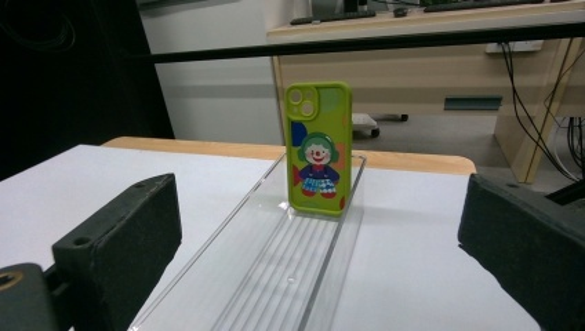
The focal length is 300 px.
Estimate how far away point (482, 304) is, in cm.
24.3
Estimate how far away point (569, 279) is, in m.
0.062
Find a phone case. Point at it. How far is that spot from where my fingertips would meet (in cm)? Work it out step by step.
Where the fingertips would meet: at (315, 188), depth ≈ 11.2 cm
Phone case: at (318, 101), depth ≈ 32.4 cm
Forward = object depth − fingertip depth = 32.4 − 11.2 = 21.2 cm
Right of the fingertips ≈ 2.0 cm
Down from the fingertips ≈ -7.8 cm
Straight-line distance = √(forward² + right² + down²) = √(21.2² + 2.0² + (-7.8)²) = 22.7 cm
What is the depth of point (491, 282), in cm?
26.0
